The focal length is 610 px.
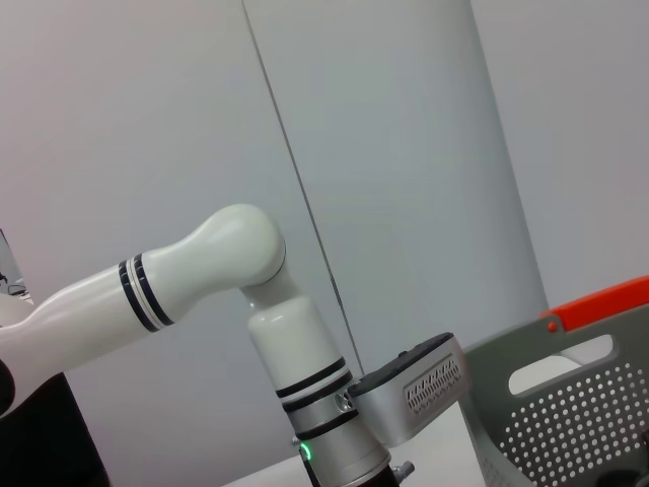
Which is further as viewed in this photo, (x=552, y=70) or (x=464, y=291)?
(x=464, y=291)

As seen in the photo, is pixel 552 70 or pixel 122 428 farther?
pixel 122 428

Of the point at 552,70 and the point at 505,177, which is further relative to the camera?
the point at 505,177

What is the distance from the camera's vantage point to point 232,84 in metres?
0.838

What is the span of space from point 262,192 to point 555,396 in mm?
476

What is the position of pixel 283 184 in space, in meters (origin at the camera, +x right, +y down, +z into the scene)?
(-0.067, -0.090, 0.866)

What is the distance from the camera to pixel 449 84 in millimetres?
855

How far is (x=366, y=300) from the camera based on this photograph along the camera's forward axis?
903mm

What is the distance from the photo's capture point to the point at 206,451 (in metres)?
0.919

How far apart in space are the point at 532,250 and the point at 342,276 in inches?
11.27

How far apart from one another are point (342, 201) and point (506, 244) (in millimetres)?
253

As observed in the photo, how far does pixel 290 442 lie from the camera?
924mm

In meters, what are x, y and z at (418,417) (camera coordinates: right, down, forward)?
(0.062, 0.120, 0.433)

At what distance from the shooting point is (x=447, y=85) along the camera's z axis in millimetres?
855

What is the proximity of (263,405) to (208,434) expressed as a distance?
92 millimetres

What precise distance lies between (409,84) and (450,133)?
0.090 metres

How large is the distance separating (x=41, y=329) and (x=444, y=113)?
61.1cm

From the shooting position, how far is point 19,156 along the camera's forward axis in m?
0.836

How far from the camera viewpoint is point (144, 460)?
0.917 metres

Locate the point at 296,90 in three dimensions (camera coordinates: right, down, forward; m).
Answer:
(-0.047, -0.215, 0.845)

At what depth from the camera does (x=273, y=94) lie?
84.4cm
